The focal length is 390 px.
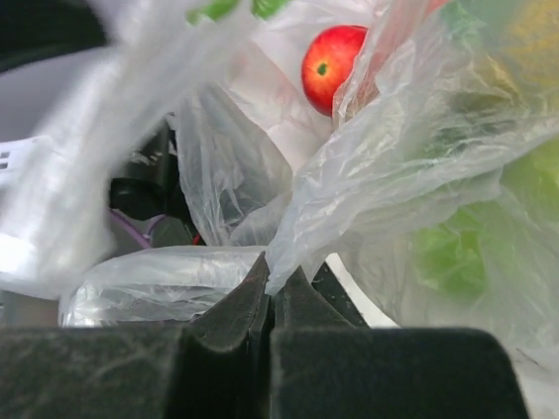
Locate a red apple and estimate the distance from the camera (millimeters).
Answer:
(330,62), 303 millimeters

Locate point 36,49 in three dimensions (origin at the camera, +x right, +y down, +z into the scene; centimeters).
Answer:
(-7.2, -4.7, 11.7)

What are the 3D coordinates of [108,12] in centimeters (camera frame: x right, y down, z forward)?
(-23.0, -26.6, 52.9)

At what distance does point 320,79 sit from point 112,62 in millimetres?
212

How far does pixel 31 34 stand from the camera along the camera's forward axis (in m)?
0.113

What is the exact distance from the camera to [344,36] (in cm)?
30.2

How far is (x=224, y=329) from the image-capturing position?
78 mm

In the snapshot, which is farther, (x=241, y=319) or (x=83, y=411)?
(x=241, y=319)

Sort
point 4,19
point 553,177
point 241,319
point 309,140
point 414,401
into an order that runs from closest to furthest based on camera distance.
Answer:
point 414,401 → point 241,319 → point 4,19 → point 553,177 → point 309,140

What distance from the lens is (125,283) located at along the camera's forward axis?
153mm

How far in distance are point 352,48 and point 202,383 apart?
11.81 inches

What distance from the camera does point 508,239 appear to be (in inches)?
9.60

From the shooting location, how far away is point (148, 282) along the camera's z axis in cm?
15.1

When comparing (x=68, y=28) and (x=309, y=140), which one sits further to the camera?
(x=309, y=140)

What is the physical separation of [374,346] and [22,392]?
2.9 centimetres

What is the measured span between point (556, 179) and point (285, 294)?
21.6 centimetres

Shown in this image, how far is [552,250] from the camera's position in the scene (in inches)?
9.02

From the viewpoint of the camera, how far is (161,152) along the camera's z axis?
0.355m
